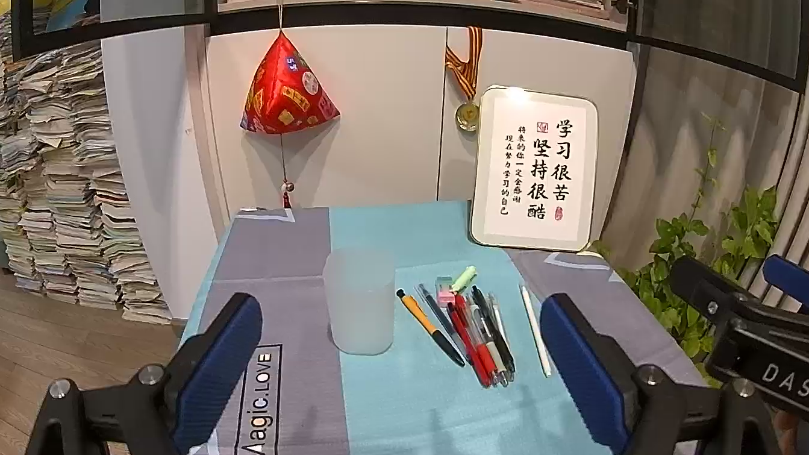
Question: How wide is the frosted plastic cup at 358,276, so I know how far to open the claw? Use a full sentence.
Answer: A grasp on the frosted plastic cup at 358,276 requires a jaw opening of about 6.4 cm.

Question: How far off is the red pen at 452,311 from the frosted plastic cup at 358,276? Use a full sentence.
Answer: The 3D distance between the frosted plastic cup at 358,276 and the red pen at 452,311 comes to 12.0 cm.

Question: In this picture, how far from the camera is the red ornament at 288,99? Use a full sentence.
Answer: The photo places the red ornament at 288,99 at a depth of 61.3 cm.

